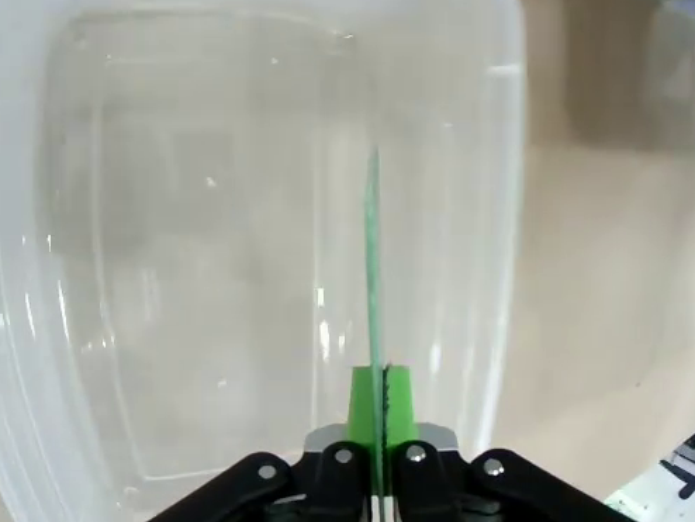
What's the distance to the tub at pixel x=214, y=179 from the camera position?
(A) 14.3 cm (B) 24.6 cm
(B)
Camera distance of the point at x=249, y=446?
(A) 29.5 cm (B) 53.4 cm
(A)
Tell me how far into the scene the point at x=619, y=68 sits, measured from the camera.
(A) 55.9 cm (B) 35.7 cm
(B)
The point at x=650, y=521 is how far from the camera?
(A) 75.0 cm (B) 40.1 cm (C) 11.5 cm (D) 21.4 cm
(A)
